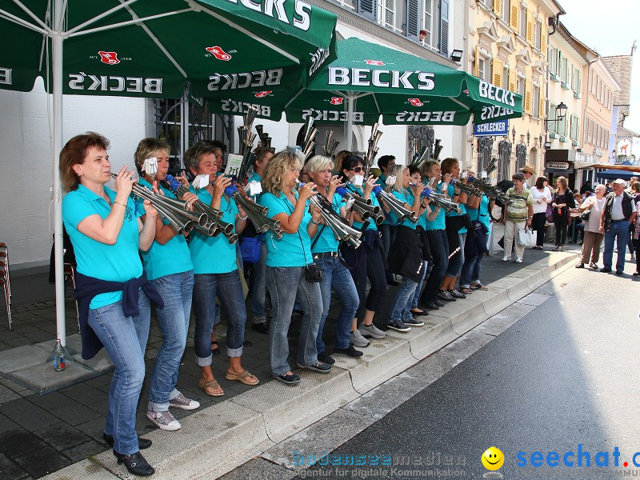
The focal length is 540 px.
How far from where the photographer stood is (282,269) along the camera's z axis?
4.09 m

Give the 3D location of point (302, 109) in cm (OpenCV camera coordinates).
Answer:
(-30, -214, 876)

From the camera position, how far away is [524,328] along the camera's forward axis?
6.82m

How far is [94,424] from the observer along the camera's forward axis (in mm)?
3496

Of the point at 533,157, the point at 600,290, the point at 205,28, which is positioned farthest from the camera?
the point at 533,157

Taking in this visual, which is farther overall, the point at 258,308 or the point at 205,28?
the point at 258,308

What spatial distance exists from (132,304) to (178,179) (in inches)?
54.9

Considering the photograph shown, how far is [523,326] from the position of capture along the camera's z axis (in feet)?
22.6

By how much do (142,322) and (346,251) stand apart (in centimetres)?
226

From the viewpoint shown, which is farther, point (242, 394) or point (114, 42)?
point (114, 42)

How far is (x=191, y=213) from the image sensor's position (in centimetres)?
319

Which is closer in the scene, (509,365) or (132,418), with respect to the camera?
(132,418)

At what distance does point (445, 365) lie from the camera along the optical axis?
5.37 m

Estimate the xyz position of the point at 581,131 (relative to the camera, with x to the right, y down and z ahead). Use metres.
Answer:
(18.37, -7.63, 38.24)

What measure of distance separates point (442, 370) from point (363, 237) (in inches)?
59.0

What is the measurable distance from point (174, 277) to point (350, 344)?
2.14 m

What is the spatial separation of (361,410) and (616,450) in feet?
5.86

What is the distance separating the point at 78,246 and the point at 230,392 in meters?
1.80

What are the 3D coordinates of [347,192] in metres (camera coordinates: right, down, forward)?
(0.25, -0.43, 4.89)

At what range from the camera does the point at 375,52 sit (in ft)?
22.2

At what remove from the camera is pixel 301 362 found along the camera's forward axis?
448 cm

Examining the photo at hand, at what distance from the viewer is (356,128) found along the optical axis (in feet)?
44.0

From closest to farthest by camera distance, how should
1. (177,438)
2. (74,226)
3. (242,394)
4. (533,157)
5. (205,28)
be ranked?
(74,226), (177,438), (242,394), (205,28), (533,157)
